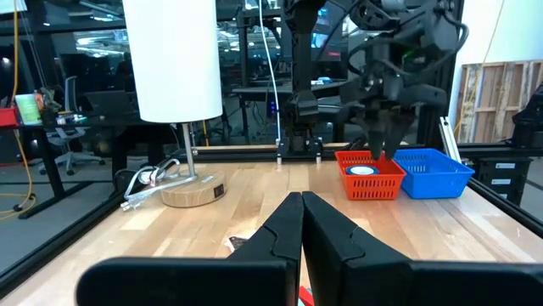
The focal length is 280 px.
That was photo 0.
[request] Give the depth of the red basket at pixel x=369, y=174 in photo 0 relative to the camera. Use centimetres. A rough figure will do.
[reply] ~55 centimeters
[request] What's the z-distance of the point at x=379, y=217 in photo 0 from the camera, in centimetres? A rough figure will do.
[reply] ~47 centimeters
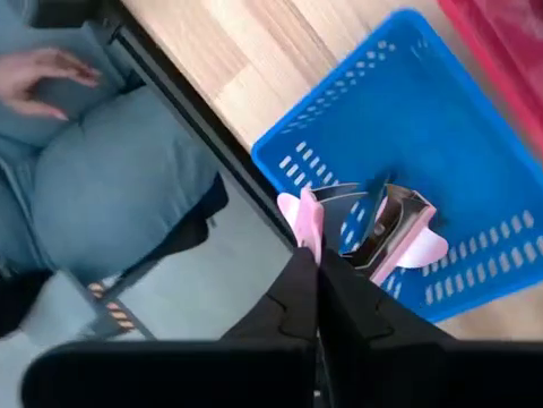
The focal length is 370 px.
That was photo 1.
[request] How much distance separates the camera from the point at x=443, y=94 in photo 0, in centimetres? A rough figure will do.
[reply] ~40 centimeters
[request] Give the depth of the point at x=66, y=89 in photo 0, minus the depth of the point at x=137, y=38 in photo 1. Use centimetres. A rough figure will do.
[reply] 313 centimeters
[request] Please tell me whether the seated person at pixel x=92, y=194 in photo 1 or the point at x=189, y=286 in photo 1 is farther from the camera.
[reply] The point at x=189, y=286 in photo 1
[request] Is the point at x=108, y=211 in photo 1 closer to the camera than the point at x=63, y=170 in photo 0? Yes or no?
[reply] Yes
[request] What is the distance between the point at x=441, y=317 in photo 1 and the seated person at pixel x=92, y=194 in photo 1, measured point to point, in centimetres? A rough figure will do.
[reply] ~53 centimeters
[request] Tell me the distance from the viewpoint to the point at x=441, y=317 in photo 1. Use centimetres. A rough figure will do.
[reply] ~22 centimeters
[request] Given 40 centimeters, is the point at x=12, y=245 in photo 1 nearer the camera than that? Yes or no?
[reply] No
